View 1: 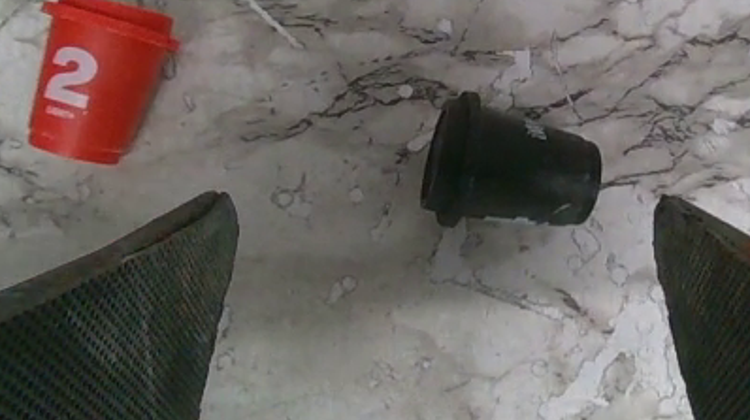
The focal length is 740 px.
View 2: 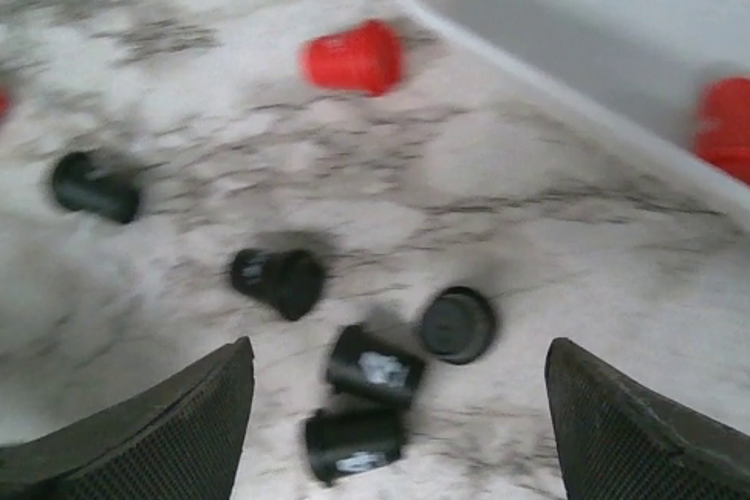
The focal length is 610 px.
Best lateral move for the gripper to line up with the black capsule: left.
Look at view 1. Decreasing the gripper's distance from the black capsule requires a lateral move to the right.
